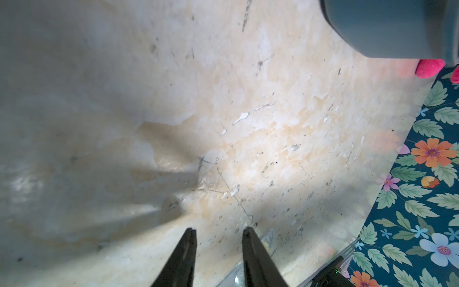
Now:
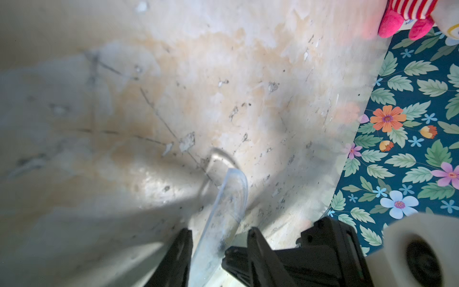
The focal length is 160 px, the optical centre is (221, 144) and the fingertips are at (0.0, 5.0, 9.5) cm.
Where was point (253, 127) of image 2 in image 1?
[278, 176]
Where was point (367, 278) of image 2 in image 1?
out of view
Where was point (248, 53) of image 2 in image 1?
[278, 133]
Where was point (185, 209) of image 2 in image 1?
[227, 230]
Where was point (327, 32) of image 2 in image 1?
[347, 97]
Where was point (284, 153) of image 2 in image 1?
[303, 191]
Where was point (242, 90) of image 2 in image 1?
[272, 155]
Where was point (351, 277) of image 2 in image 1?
out of view
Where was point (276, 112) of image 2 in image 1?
[297, 163]
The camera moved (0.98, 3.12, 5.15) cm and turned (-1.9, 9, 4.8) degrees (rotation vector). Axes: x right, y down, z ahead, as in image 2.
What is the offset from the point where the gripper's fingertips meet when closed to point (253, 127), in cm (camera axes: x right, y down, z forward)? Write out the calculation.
Same point in image 1: (278, 176)
Lens distortion: small, but non-square pixels can throw off triangulation
Depth by eye ≈ 11.1 cm
Right of the camera = (x − centre x) × depth ÷ focal length = (253 − 221) × 11.1 ÷ 160 = 2.2 cm
Down from the camera = (y − centre y) × depth ÷ focal length = (127 − 144) × 11.1 ÷ 160 = -1.2 cm
From the fingertips = (right, down, depth) − fingertips = (2.2, -1.2, 11.1) − (0.0, 5.0, 9.5) = (2.2, -6.2, 1.6) cm
Would closing now pinch that exact spot? no
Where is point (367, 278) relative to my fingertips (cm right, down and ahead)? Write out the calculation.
Same point in image 1: out of view, so can't triangulate
Depth by eye ≈ 11.3 cm
Right of the camera ≈ 10.3 cm
Down from the camera ≈ 8.9 cm
From the fingertips = (right, down, depth) − fingertips = (10.3, 8.9, 11.3) − (0.0, 5.0, 9.5) = (10.3, 3.9, 1.8) cm
Would closing now pinch that exact spot? no
